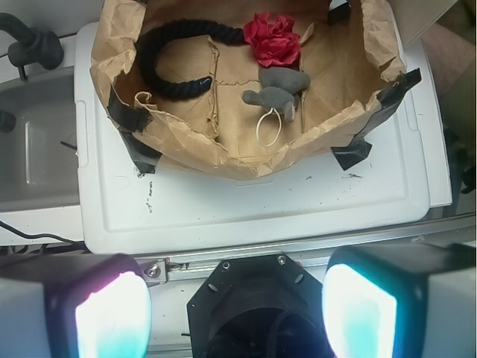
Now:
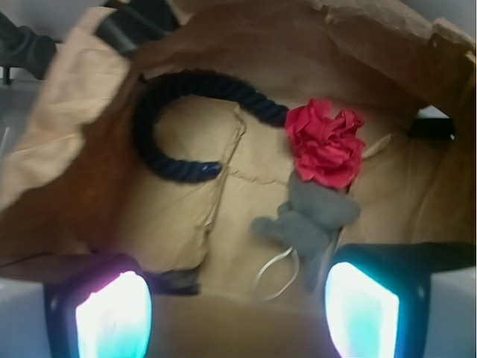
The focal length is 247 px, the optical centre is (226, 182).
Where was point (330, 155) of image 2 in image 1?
[277, 43]
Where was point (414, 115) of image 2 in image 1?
[327, 9]
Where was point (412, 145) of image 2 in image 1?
[332, 29]
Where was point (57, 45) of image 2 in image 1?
[60, 39]
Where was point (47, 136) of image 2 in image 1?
[113, 54]
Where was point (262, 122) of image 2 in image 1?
[229, 45]
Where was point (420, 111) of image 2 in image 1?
[330, 4]
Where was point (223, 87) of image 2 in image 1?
[195, 26]
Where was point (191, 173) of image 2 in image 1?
[192, 88]
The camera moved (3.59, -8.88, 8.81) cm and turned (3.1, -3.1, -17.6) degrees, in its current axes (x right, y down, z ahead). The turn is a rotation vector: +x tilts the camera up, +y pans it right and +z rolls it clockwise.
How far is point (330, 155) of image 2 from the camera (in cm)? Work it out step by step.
Match in image 1: (277, 43)
Lens distortion: small
Without the rotation = (277, 43) rotated by (-3.1, 3.1, 17.6) degrees = (327, 81)
Parallax in y = 81 - 155 = -74 px
Pixels from centre = 81 - 182 = -101 px
Depth = (focal length × move down - pixels from centre × move ahead) / parallax = (247 × (-8.88) - (-101) × 8.81) / (-74) = (-2193.36 - (-889.81)) / (-74) = -1303.55 / (-74) = 17.6 cm
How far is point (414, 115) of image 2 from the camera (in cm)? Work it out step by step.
Match in image 1: (327, 9)
Lens distortion: too large to triangulate
Depth by eye ≈ 19.3 cm
